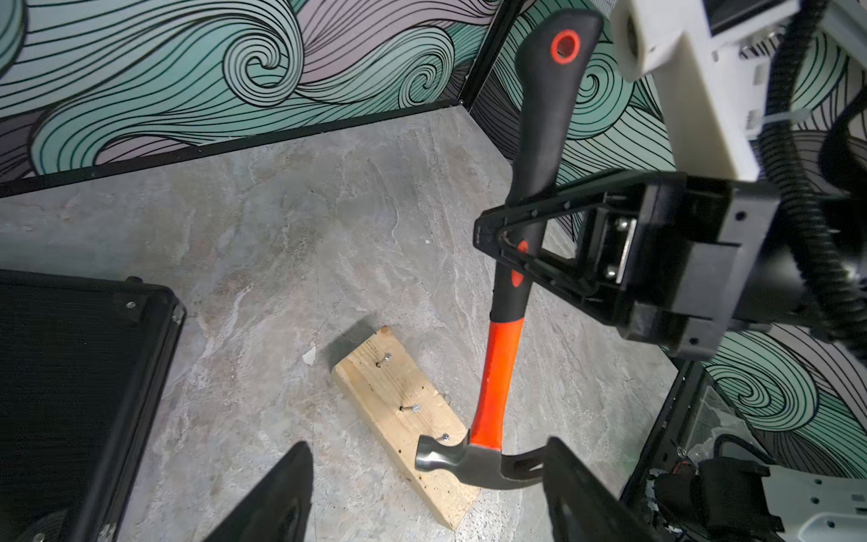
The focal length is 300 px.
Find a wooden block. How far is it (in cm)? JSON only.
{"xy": [389, 386], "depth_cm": 34.7}
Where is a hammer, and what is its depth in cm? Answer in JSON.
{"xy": [552, 57], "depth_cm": 14.2}
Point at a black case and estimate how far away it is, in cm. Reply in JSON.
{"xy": [88, 334], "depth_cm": 26.2}
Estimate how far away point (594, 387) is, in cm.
50.4
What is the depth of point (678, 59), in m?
0.129
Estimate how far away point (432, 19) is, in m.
0.551
